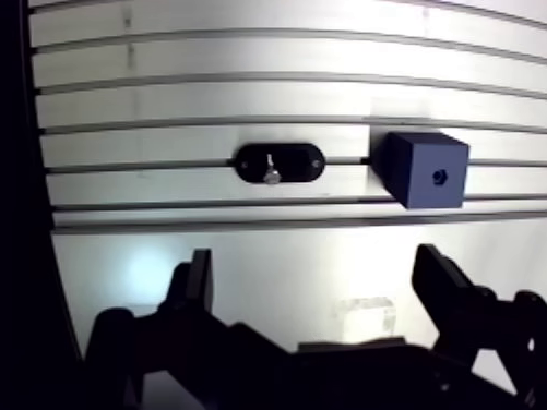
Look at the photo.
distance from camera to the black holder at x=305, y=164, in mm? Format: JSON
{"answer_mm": 477}
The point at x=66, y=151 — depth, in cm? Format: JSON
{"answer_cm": 45.3}
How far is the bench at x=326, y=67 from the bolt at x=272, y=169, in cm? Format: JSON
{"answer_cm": 13.4}
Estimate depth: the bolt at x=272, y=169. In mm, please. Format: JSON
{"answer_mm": 447}
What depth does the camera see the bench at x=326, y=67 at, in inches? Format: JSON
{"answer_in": 17.9}
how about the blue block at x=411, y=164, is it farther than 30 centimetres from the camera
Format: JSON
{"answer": true}
